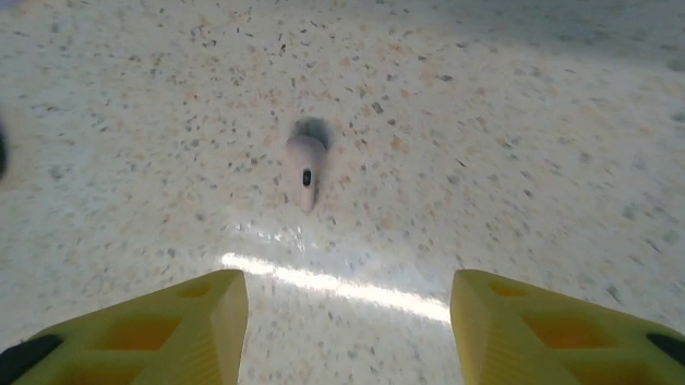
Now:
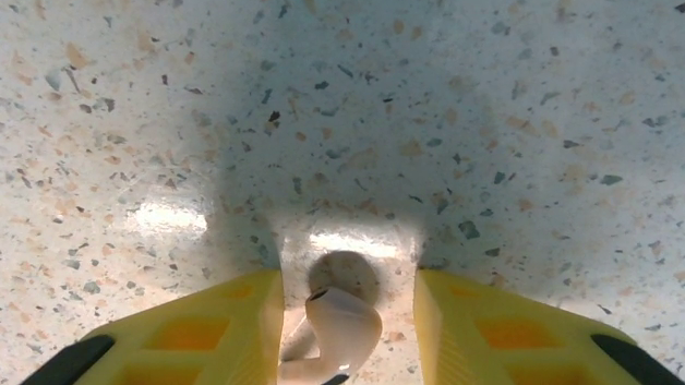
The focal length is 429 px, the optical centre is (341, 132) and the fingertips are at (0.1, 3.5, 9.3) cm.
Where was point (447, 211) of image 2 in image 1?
[365, 96]
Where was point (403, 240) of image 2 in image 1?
[344, 113]
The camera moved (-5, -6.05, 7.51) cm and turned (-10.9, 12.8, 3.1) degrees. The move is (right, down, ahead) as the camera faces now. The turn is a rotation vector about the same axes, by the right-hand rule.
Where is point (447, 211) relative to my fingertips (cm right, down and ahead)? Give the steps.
Match in image 1: (365, 96)
Lens distortion: small
With the camera's turn undone = (365, 96) rotated by (10.9, -12.8, -3.1) degrees = (263, 11)
Disparity in y = 11 - 211 = -200 px
Pixels from centre = 11 - 132 = -121 px
Depth = (focal length * move down - pixels from centre * move ahead) / disparity = (429 * (-6.05) - (-121) * 7.51) / (-200) = (-2595.45 - (-908.71)) / (-200) = -1686.74 / (-200) = 8.4 cm
Right of the camera = (x - centre x) * depth / focal length = (447 - 341) * 8.4 / 429 = 2.1 cm
Down from the camera = (y - centre y) * depth / focal length = (211 - 132) * 8.4 / 429 = 1.5 cm
Offset = (right, down, depth) - fingertips = (2.1, 1.5, 8.4) - (0.1, 3.5, 9.3) = (2.0, -2.0, -0.9) cm
Would closing now pinch that exact spot? no
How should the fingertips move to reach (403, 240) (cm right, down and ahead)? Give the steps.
Match in image 1: (344, 113)
Lens distortion: small
With the camera's turn undone = (344, 113) rotated by (10.9, -12.8, -3.1) degrees = (242, 30)
Disparity in y = 30 - 240 = -210 px
Pixels from centre = 30 - 132 = -102 px
Depth = (focal length * move down - pixels from centre * move ahead) / disparity = (429 * (-6.05) - (-102) * 7.51) / (-210) = (-2595.45 - (-766.02)) / (-210) = -1829.43 / (-210) = 8.7 cm
Right of the camera = (x - centre x) * depth / focal length = (403 - 341) * 8.7 / 429 = 1.3 cm
Down from the camera = (y - centre y) * depth / focal length = (240 - 132) * 8.7 / 429 = 2.2 cm
Offset = (right, down, depth) - fingertips = (1.3, 2.2, 8.7) - (0.1, 3.5, 9.3) = (1.2, -1.3, -0.6) cm
Would closing now pinch that exact spot? maybe
